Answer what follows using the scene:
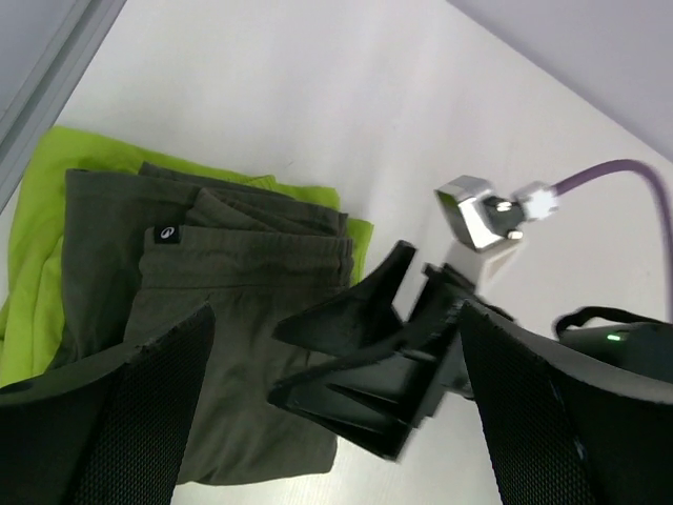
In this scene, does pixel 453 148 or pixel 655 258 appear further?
pixel 655 258

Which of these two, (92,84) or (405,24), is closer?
(92,84)

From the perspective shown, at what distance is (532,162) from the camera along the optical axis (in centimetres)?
58.3

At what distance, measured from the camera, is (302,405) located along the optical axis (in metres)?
0.220

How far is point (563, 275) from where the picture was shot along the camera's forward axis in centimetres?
57.9

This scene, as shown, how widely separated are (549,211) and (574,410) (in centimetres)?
17.8

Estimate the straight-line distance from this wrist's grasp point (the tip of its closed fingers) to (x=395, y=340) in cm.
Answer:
8.5

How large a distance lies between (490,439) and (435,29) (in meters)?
0.557

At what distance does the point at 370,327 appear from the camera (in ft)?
0.979

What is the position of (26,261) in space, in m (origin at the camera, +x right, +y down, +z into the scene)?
(-0.232, 0.007, 0.309)

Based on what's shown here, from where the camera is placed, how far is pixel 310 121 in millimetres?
456

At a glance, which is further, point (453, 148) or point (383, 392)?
point (453, 148)

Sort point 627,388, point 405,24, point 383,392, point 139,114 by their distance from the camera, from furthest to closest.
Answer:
point 405,24
point 139,114
point 383,392
point 627,388

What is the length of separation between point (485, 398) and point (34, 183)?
348 mm

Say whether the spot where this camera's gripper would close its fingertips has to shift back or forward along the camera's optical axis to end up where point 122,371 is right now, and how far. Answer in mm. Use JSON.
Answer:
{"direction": "back", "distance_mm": 63}

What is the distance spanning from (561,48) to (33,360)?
73.3 cm

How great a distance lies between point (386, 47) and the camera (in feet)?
1.671

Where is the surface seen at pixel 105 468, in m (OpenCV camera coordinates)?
(-0.045, 0.042, 0.080)

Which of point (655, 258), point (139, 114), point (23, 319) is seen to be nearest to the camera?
point (23, 319)

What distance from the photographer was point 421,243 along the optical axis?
0.494 metres

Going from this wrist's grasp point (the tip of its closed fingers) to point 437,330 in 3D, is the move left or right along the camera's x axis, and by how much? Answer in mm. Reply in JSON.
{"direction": "right", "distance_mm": 53}

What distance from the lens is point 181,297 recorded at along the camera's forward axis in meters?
0.312

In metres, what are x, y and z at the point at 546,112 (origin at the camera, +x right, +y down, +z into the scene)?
(0.312, -0.209, 0.611)

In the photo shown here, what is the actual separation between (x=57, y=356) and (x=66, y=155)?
0.155m

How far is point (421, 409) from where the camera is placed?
215mm

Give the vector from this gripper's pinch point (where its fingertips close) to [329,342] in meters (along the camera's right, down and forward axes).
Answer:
(-0.003, 0.046, 0.146)

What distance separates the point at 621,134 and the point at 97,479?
827 millimetres
